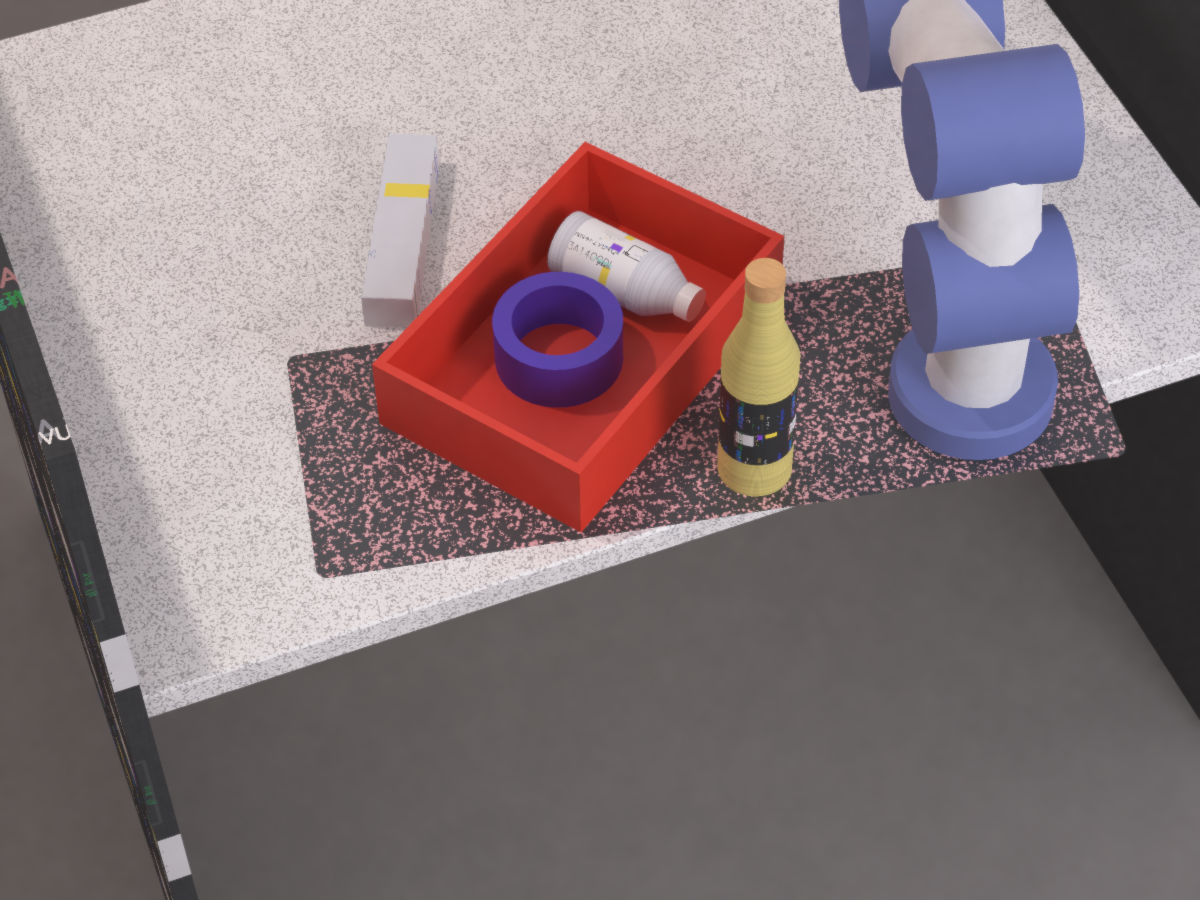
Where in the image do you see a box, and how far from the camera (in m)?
[401, 230], 2.204 m

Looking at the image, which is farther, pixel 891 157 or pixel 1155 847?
pixel 1155 847

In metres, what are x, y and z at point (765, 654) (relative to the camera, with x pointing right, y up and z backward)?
(0.180, -0.222, -2.816)

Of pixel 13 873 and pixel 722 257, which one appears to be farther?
pixel 13 873

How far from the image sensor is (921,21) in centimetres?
203.0

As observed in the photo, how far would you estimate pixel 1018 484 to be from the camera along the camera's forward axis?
2.96 meters

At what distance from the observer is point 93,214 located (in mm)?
2271

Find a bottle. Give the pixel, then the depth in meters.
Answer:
(759, 388), 1.963 meters

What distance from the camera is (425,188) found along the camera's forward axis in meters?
2.23

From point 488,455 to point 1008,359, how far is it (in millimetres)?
416

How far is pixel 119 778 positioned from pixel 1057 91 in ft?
4.36

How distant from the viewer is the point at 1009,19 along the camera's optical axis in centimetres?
241.3

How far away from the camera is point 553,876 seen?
2.65m

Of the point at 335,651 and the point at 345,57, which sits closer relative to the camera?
the point at 335,651

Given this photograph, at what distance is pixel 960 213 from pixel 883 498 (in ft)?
3.36

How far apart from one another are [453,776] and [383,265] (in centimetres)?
73.9

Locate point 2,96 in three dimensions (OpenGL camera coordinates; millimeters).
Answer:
(-545, 323, -2364)

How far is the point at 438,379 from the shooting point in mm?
2143

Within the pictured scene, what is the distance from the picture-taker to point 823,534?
291.5cm
